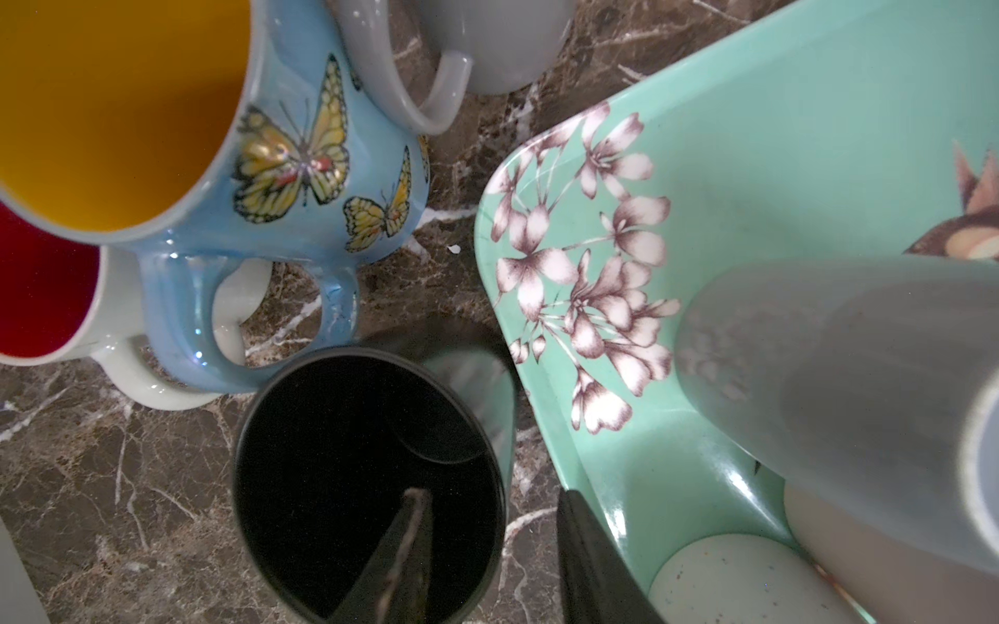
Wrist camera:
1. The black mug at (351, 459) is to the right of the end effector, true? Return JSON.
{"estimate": false}
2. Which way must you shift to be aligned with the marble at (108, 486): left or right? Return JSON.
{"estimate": "left"}
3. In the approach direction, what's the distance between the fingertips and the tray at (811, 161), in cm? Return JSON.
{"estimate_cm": 10.5}
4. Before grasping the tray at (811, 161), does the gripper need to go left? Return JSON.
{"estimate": false}
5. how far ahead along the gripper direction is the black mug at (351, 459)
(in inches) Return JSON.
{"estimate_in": 1.7}
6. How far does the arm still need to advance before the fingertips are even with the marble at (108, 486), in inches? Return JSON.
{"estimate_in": 3.5}
